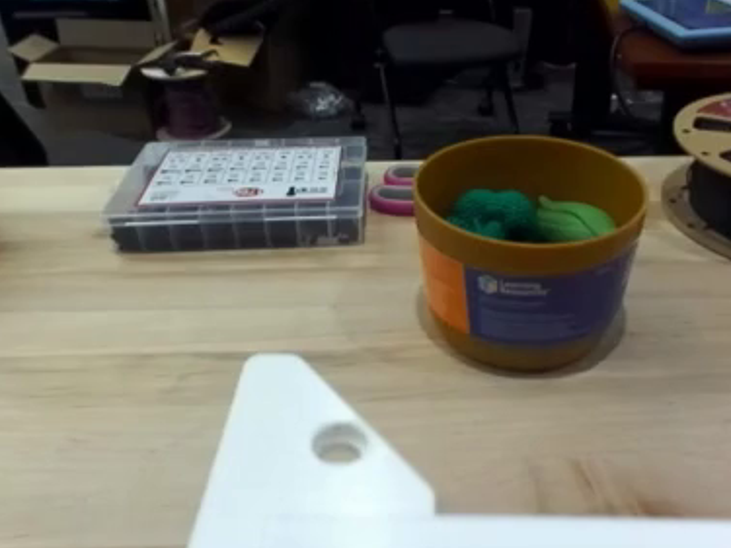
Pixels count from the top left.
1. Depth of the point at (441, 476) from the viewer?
36.5 cm
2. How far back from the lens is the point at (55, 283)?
54.3 cm
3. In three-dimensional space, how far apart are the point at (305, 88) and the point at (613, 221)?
320.0 cm
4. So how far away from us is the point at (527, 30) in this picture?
345.8 cm
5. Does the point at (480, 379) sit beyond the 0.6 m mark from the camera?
No
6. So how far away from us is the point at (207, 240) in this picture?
57.4 cm
